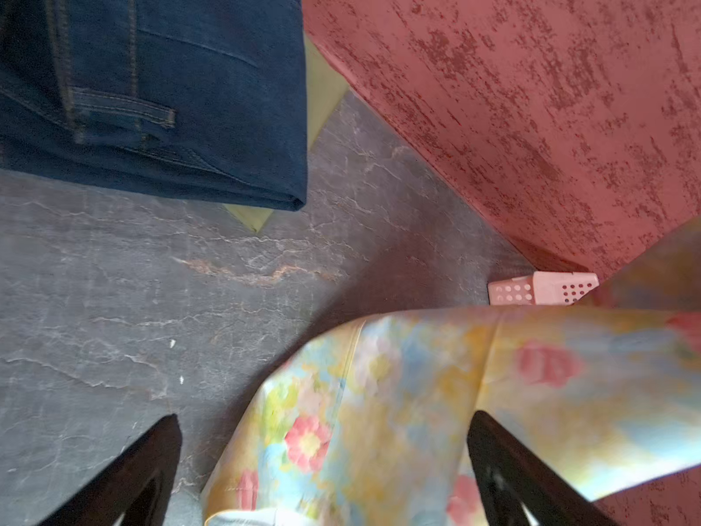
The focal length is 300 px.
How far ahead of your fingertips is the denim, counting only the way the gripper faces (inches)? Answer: 6.8 inches
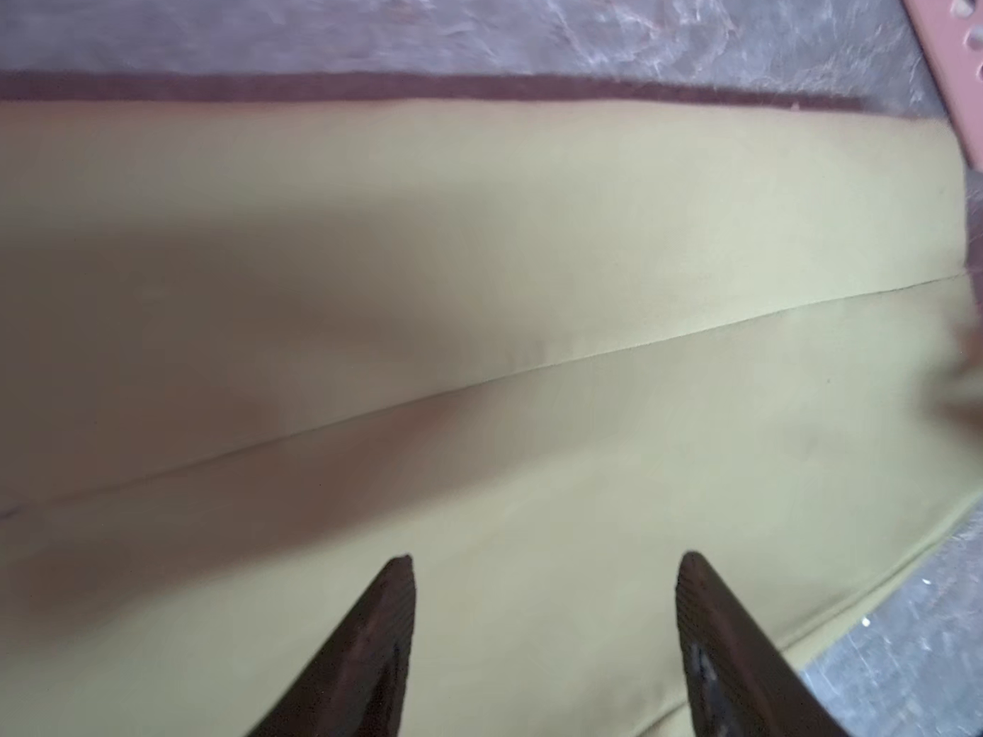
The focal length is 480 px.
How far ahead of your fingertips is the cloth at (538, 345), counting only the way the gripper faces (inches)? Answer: 2.6 inches
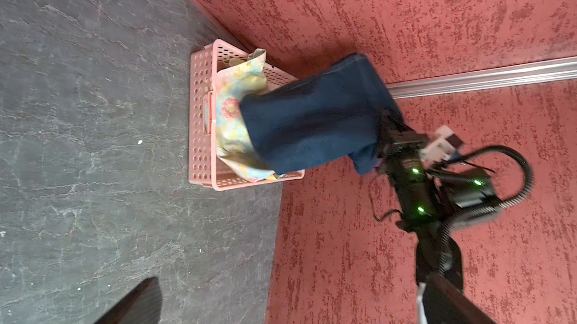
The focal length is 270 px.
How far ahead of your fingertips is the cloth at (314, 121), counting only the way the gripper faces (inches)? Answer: 13.4 inches
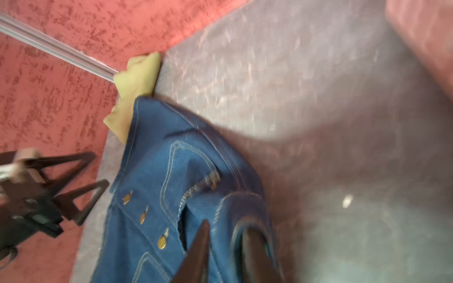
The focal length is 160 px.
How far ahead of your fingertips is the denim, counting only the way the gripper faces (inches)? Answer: 6.7 inches
